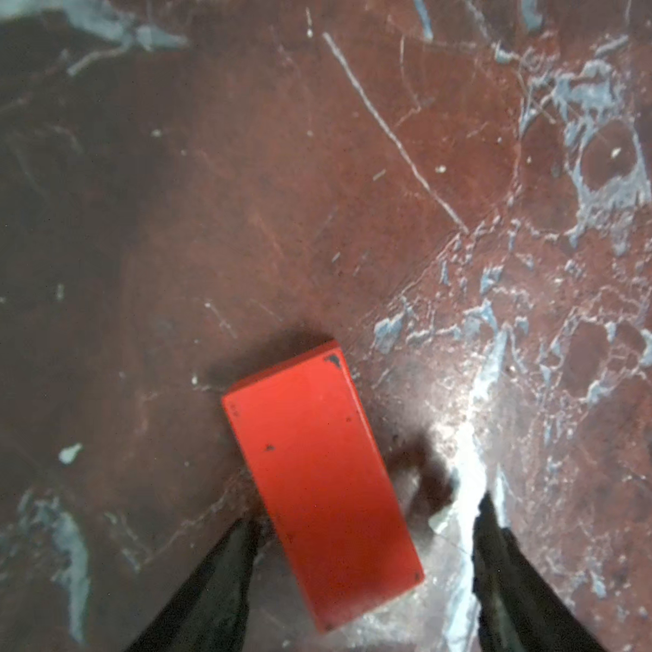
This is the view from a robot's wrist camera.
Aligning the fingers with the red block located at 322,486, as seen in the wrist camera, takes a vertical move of 1.8 centimetres up.
